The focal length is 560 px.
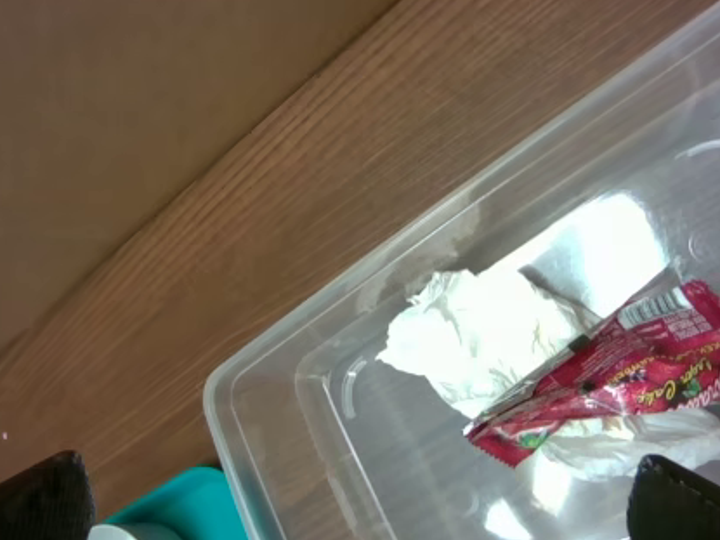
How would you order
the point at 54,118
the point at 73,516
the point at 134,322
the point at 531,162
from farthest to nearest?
1. the point at 134,322
2. the point at 54,118
3. the point at 531,162
4. the point at 73,516

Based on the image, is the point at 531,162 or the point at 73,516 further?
the point at 531,162

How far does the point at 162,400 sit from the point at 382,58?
0.318m

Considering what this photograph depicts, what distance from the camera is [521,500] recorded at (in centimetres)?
31.6

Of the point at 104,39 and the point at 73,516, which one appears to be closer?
the point at 73,516

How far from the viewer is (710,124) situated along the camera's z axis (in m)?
0.284

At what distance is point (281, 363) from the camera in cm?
33.0

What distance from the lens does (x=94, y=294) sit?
514 millimetres

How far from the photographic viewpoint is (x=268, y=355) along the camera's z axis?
0.293 meters

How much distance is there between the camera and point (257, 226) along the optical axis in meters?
0.427

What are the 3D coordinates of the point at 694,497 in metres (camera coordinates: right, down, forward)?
(0.046, 0.031, 0.077)

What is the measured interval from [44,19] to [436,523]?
1.154 feet

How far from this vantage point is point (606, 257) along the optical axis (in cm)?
30.5

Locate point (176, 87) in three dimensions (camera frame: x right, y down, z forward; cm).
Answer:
(-11.8, -11.7, 36.2)

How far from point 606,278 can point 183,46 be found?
0.277m

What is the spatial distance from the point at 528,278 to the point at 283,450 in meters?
0.215

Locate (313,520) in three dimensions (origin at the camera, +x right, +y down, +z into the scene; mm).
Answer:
(-32, 171, 382)

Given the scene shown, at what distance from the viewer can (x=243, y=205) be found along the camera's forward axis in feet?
1.426

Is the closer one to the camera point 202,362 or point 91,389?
point 202,362

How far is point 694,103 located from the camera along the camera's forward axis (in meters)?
0.276

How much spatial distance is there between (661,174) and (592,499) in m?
0.176

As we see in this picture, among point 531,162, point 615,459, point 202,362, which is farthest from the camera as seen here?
point 202,362

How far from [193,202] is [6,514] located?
1.339ft
